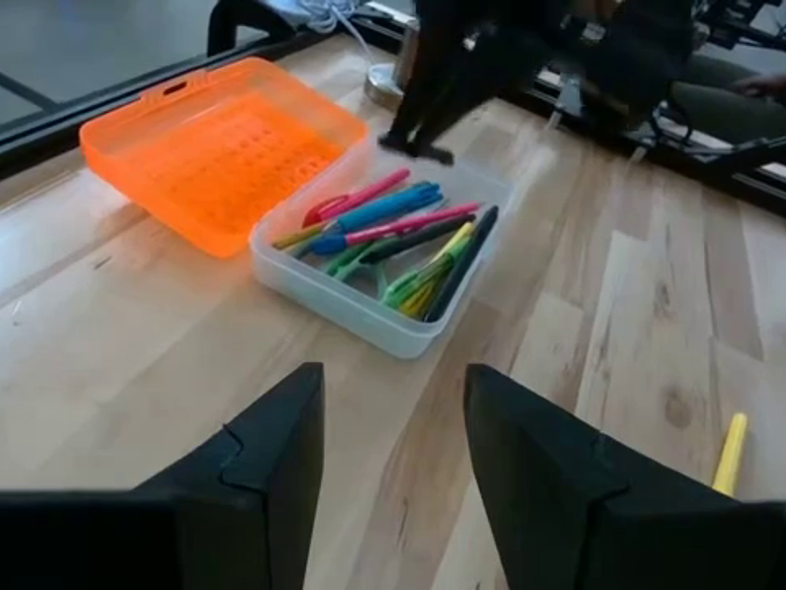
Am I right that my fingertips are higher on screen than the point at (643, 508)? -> Yep.
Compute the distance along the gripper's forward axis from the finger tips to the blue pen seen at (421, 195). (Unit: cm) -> 34.5 cm or so.
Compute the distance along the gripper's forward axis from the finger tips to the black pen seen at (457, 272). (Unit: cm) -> 25.2 cm or so.
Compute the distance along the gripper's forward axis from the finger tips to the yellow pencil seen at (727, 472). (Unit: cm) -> 16.2 cm or so.
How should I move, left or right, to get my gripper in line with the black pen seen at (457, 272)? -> I'd say right.
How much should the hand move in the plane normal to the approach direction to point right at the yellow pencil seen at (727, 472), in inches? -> Move 8.3 in to the right and 5.8 in down.
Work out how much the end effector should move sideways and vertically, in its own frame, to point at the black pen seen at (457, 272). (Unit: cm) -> Aligning the claw with the black pen seen at (457, 272) in gripper coordinates takes 6.0 cm to the right and 5.2 cm down.
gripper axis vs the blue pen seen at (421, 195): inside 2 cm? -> nope
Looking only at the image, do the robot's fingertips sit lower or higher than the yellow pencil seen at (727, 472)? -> In the image, the robot's fingertips appear higher than the yellow pencil seen at (727, 472).
